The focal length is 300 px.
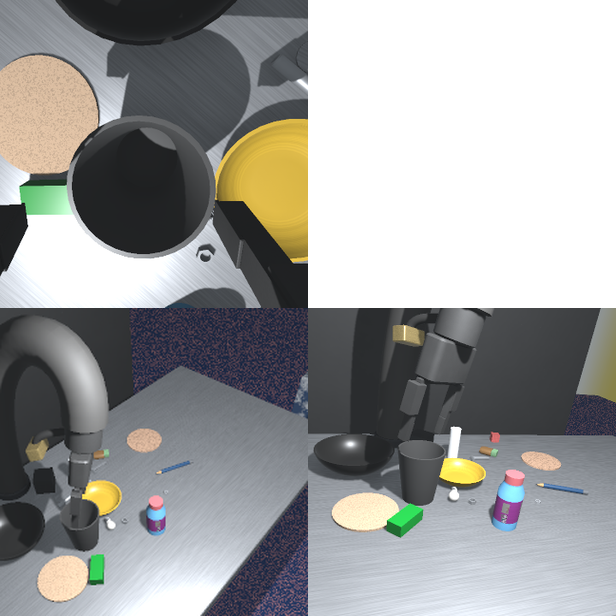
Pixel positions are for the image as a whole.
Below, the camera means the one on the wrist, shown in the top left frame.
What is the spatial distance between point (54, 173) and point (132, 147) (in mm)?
74

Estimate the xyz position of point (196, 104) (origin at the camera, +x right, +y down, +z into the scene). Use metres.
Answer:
(0.033, -0.041, 0.250)

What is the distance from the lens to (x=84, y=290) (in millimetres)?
284

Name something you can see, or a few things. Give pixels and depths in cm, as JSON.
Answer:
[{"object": "cup", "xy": [141, 186], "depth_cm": 25.9}, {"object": "block", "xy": [45, 197], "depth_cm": 24.7}, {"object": "coaster", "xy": [40, 113], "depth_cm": 25.0}, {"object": "nut", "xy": [205, 259], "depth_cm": 27.2}, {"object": "bowl", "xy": [299, 184], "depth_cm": 25.6}]

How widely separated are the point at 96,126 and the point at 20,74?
0.259 feet

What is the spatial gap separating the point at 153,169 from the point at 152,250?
0.092 meters

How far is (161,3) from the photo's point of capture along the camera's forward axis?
0.232 meters

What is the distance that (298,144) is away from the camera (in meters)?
0.249

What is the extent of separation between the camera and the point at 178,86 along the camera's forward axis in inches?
9.76

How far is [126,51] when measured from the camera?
0.798ft

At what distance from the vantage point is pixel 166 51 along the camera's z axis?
24.3cm

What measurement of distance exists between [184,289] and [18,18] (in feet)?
0.917

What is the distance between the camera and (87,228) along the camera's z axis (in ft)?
0.560

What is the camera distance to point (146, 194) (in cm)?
24.7

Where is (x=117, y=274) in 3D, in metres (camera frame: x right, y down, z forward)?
(-0.035, 0.113, 0.280)
